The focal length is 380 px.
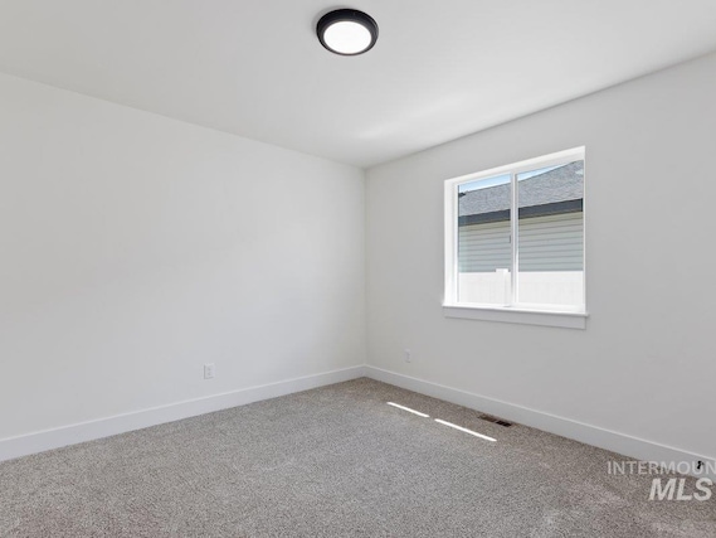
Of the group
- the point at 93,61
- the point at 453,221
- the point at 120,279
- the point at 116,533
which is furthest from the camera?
the point at 453,221

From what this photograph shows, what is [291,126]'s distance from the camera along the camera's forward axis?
10.9ft

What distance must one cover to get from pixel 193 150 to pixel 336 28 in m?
1.84

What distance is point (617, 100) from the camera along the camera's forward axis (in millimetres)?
2539

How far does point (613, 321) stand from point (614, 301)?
0.13 metres

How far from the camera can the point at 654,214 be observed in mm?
2384

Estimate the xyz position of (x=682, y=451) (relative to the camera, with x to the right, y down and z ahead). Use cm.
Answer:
(191, 107, 225)

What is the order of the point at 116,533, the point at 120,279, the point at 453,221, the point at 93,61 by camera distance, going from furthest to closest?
the point at 453,221, the point at 120,279, the point at 93,61, the point at 116,533

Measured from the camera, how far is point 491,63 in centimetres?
231

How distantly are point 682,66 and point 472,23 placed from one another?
4.52 feet

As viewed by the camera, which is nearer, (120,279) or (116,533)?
(116,533)

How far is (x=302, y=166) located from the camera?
4.01m

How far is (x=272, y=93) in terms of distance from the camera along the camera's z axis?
2726 mm

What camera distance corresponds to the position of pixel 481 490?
209cm

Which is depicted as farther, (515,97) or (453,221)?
(453,221)

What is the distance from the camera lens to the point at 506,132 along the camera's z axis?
10.4ft

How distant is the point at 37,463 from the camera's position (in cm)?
242

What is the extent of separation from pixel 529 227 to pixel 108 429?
359cm

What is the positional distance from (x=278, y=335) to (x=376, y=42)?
2693 mm

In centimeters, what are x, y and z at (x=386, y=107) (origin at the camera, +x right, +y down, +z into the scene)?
(22, -123, 292)

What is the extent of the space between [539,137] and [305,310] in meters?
2.65

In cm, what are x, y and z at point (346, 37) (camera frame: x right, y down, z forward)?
(-6, -123, 203)

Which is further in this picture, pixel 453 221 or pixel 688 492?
pixel 453 221
